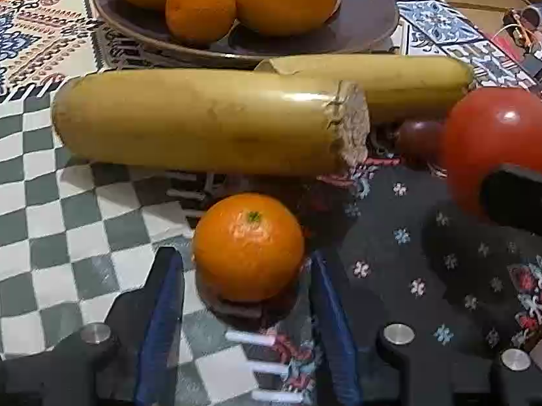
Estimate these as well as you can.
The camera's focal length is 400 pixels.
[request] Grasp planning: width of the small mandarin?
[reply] about 3.3 centimeters
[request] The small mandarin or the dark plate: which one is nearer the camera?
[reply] the small mandarin
